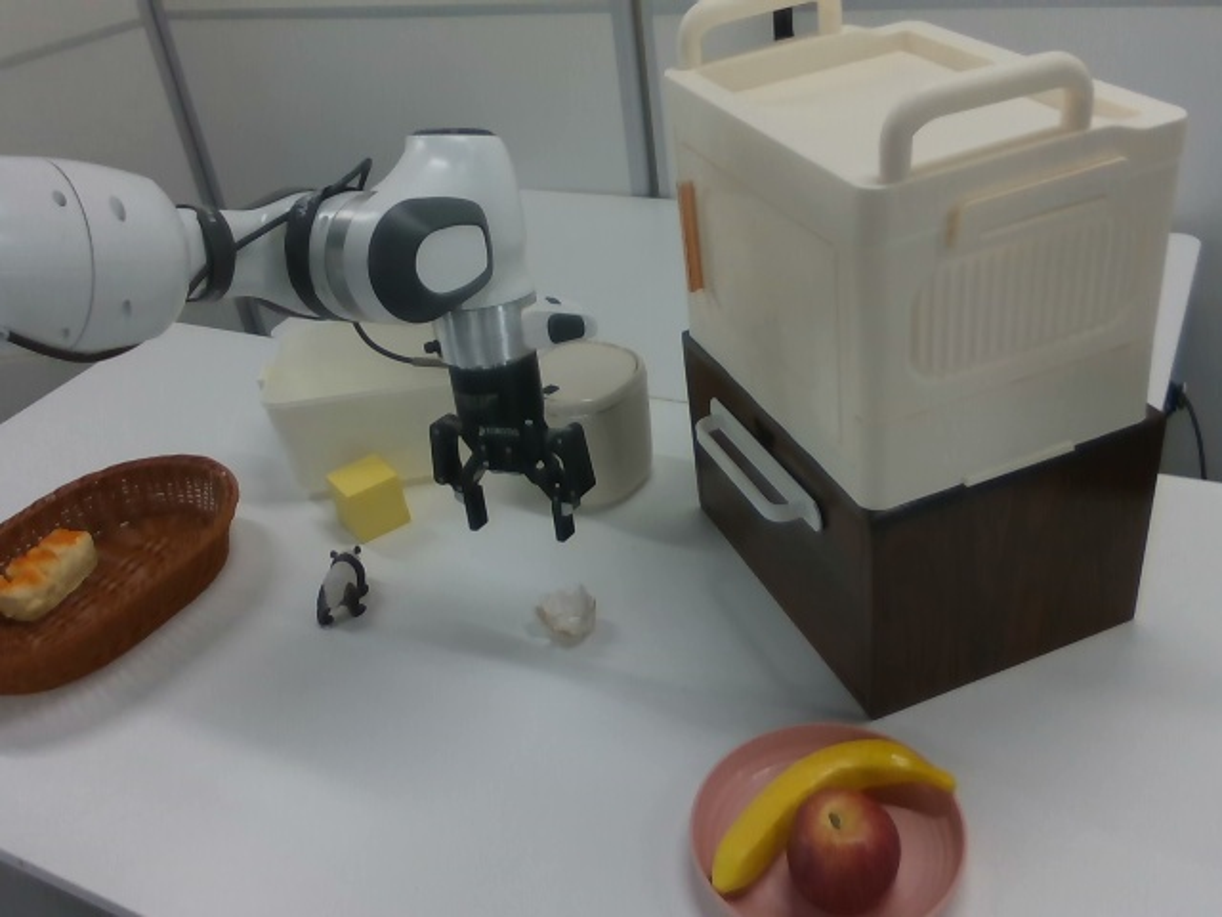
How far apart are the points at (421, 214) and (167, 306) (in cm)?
20.9
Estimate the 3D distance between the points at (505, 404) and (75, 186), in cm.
38.8
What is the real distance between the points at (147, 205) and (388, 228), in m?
0.19
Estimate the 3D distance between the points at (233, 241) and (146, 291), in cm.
19.5
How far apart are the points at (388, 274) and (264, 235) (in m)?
0.12
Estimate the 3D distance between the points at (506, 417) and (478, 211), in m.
0.17
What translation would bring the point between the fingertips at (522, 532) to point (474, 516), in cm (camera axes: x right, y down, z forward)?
-4.3, -1.3, 0.8
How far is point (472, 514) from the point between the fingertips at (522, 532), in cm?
4.7
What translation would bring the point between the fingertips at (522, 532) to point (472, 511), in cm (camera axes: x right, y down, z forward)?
-4.4, -1.8, 0.5
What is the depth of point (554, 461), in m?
0.98
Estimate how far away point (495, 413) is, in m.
0.94
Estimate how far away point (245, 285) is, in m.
0.84
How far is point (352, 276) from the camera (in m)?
0.81
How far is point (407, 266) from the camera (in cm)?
80.4
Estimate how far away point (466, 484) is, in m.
1.01
